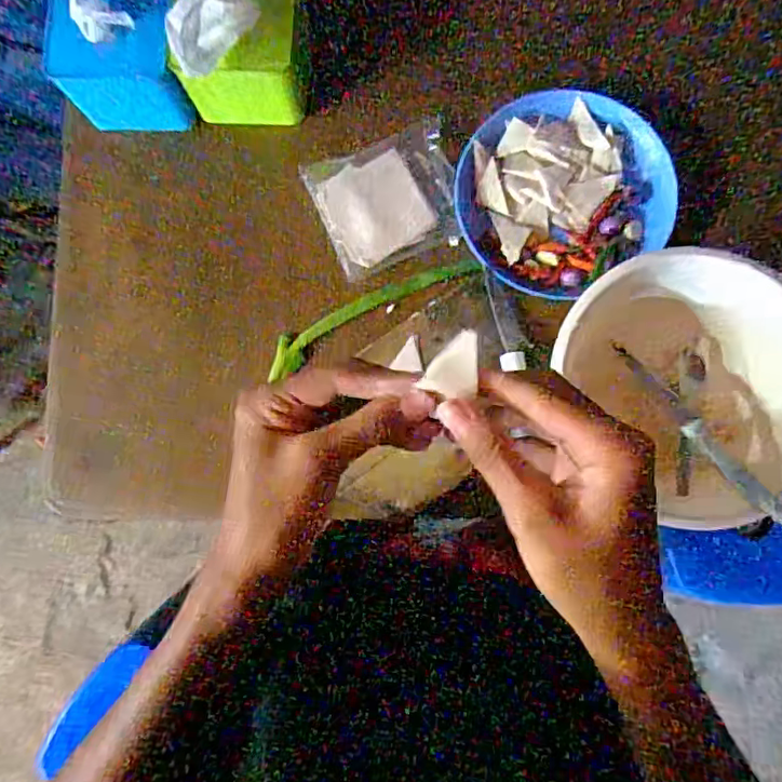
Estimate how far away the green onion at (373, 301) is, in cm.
64.4
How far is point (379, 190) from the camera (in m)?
0.652
